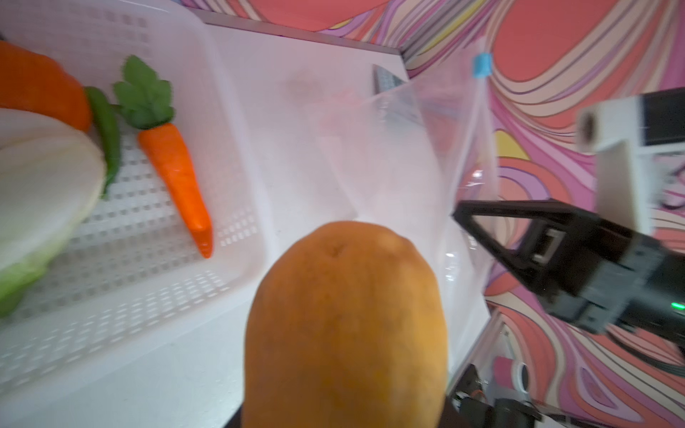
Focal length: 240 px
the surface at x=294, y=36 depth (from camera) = 45.1 cm
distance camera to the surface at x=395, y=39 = 62.9 cm
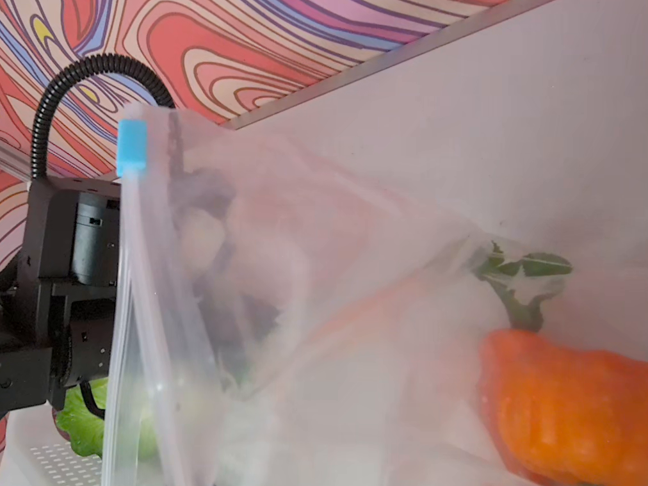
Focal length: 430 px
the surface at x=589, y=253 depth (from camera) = 34.2 cm
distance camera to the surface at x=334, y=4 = 46.7 cm
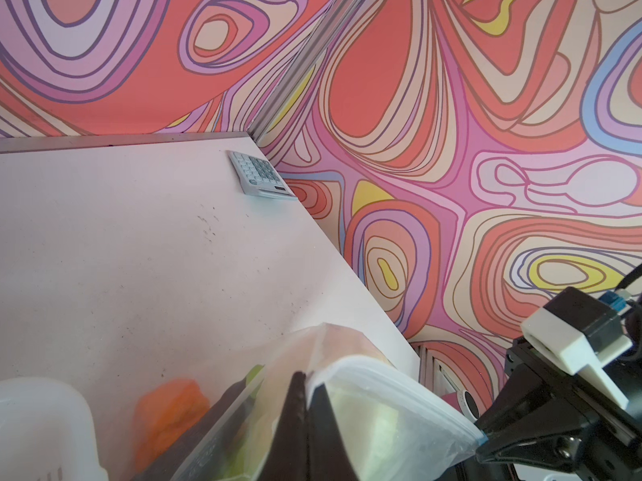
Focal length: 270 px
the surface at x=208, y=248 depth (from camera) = 42.3 cm
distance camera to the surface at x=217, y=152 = 56.7 cm
